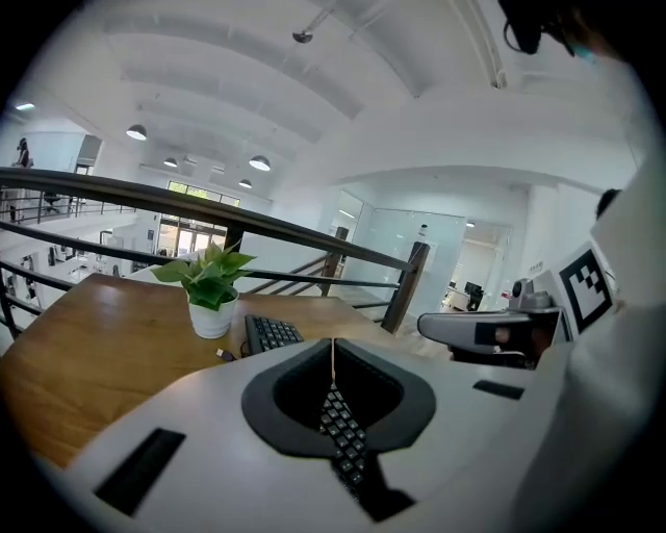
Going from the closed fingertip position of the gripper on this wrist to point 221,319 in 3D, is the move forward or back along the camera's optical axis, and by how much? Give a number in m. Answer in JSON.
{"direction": "forward", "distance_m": 0.154}

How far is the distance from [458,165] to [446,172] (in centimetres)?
21.6

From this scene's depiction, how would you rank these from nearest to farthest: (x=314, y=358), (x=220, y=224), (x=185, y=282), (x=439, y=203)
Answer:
(x=314, y=358)
(x=185, y=282)
(x=220, y=224)
(x=439, y=203)

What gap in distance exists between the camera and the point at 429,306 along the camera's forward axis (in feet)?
9.71

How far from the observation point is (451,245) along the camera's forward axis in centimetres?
284.8

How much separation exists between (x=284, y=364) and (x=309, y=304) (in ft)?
1.85

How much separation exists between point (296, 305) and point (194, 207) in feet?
1.60

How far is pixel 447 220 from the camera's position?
2960mm

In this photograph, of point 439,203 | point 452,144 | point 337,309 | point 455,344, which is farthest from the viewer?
point 439,203

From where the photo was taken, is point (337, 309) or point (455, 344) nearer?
point (455, 344)

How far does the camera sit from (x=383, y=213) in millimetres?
4171

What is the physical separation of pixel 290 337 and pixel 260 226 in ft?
1.35

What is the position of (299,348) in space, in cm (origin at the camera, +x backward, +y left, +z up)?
(-8.9, 2.0, -5.3)

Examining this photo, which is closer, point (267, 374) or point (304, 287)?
point (267, 374)

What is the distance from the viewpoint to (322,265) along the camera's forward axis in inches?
104.71

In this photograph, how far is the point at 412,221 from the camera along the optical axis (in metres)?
3.55

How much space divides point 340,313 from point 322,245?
0.33 meters

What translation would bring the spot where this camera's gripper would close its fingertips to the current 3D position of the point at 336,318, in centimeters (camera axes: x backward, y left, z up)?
(-46.2, -1.1, -15.6)

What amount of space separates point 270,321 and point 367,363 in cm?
34.1

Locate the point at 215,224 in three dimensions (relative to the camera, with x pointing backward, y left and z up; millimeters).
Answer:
(-461, 396, 131)

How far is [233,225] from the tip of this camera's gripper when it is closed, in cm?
55.2

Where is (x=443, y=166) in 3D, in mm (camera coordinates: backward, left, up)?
(-1433, -1310, 1128)

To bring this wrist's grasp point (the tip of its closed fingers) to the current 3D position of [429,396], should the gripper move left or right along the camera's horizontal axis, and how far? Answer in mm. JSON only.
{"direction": "right", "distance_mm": 29}

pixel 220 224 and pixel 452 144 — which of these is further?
pixel 452 144

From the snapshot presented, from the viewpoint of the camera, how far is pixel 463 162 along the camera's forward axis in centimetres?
124.5

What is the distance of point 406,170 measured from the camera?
1855 millimetres

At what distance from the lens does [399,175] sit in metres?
2.04
